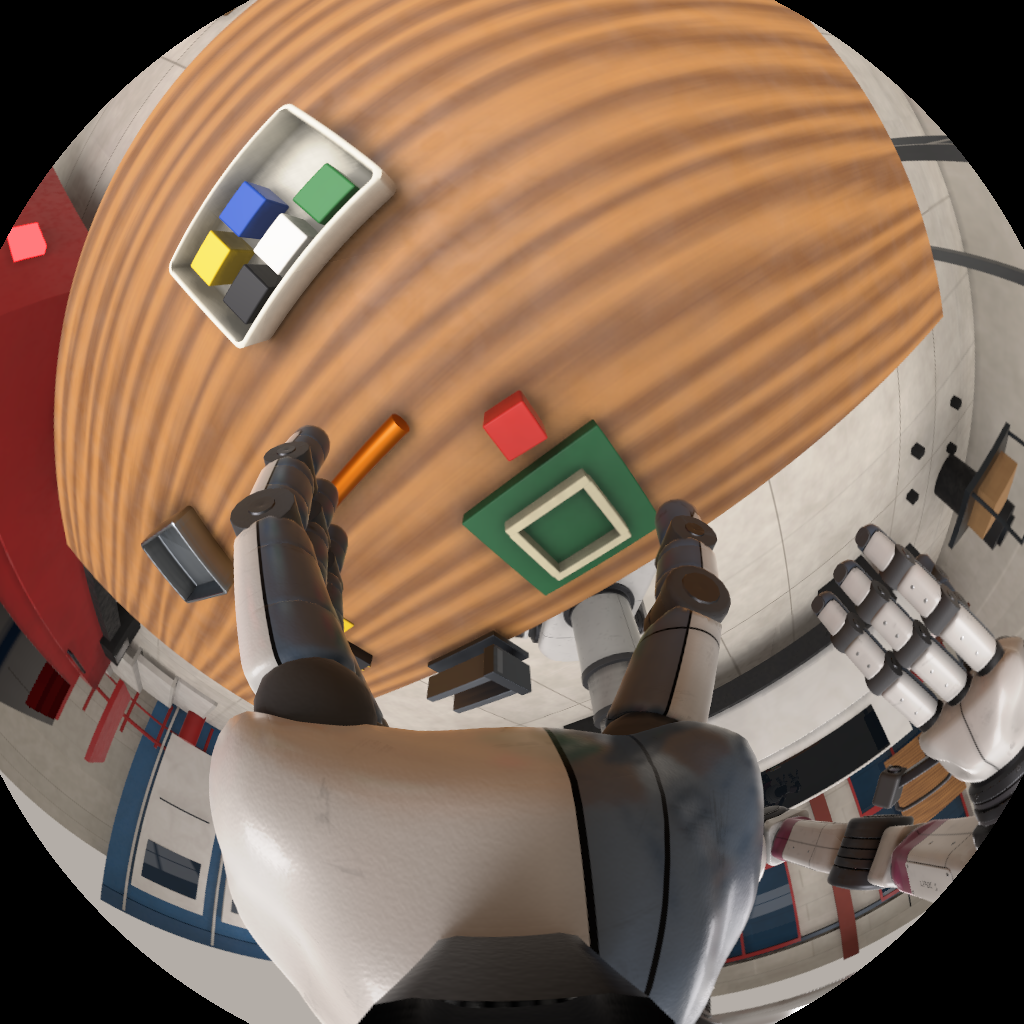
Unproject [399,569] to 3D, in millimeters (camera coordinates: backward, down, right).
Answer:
(-393, 68, -134)

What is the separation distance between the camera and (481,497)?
1.122 ft

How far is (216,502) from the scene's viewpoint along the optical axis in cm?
33.0

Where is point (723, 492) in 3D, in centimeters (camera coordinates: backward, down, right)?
(-34.7, -2.2, 24.3)

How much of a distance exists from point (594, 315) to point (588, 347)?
0.028 m

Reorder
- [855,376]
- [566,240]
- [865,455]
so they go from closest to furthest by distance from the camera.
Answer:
1. [566,240]
2. [855,376]
3. [865,455]

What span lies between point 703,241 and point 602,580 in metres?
0.386

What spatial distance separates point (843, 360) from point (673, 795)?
484 mm

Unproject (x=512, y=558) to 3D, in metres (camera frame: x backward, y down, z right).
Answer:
(-0.364, 0.049, 0.001)

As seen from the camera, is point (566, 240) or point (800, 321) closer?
point (566, 240)

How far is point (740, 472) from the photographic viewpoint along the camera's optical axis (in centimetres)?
33.3

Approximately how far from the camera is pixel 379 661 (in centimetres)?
51.1

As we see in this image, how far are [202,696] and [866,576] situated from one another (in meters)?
5.608

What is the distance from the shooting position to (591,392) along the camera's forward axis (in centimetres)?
28.5

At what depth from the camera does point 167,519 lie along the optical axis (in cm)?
33.3

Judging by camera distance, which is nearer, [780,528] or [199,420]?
[199,420]

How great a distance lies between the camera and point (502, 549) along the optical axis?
0.357 metres

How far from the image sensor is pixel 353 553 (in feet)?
1.241

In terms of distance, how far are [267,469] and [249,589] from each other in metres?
0.050

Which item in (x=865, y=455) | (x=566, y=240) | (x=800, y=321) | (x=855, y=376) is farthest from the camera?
(x=865, y=455)

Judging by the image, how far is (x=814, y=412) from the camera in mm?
288

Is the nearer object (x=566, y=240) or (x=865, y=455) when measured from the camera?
(x=566, y=240)

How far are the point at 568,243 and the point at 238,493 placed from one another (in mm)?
432
